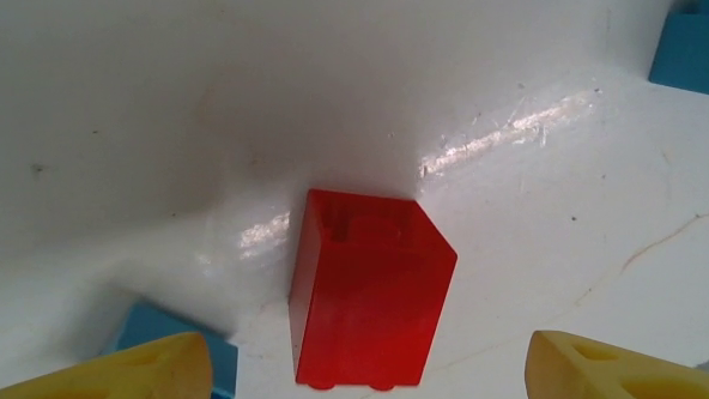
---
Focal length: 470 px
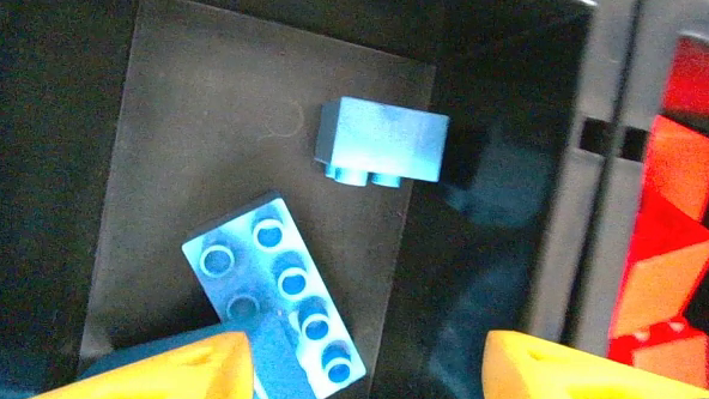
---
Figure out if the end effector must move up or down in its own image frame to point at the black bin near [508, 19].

up

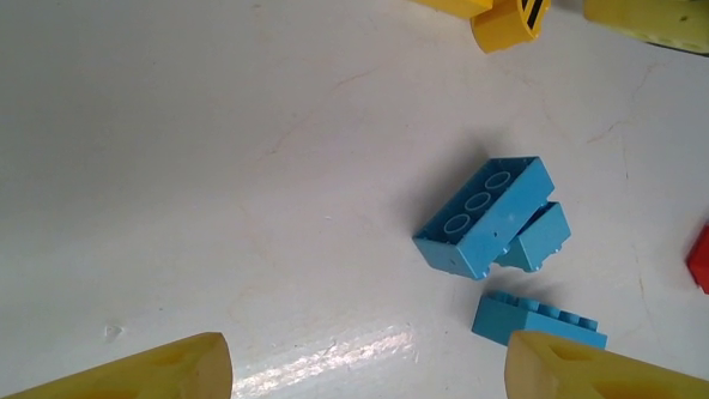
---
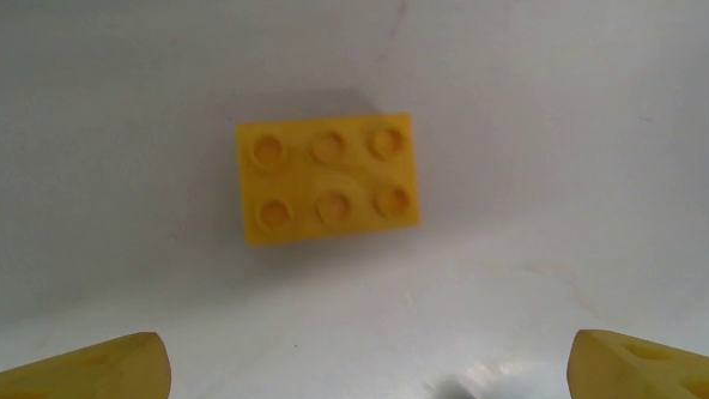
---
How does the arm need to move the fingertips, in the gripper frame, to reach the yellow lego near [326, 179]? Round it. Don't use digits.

left: one centimetre / up: two centimetres / forward: four centimetres

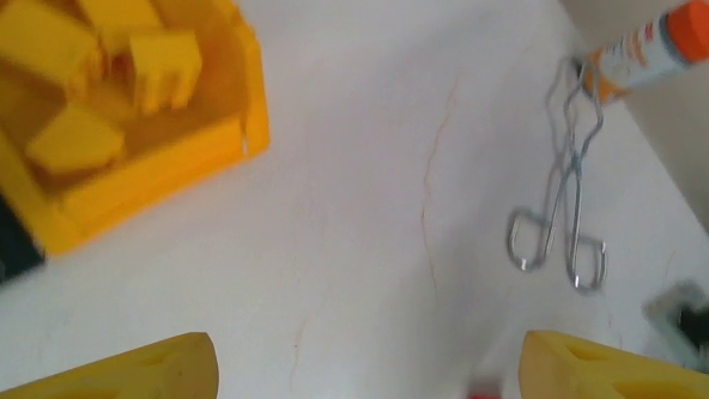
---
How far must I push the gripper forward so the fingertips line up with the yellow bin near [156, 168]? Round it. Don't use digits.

thirteen centimetres

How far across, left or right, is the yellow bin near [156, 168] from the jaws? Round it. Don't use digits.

left: ten centimetres

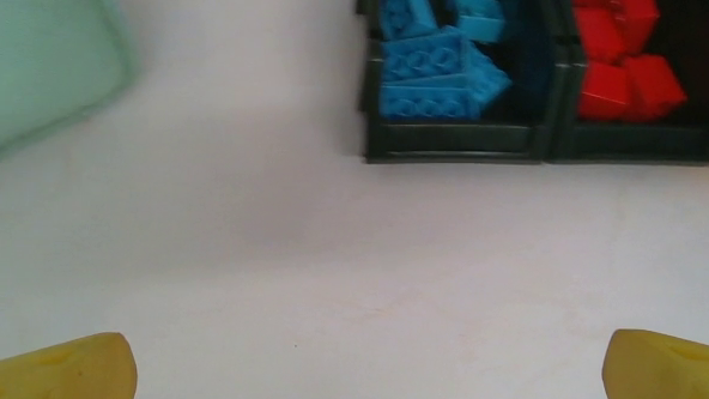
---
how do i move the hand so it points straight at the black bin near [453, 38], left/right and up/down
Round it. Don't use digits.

right: six centimetres / up: two centimetres

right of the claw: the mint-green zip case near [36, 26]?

no

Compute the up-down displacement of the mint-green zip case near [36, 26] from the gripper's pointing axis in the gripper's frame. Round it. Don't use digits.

up: four centimetres

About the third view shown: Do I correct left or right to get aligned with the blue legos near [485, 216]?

right

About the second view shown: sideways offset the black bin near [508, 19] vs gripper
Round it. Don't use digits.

right: three centimetres

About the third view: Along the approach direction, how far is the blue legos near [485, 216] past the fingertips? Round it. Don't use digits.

eleven centimetres

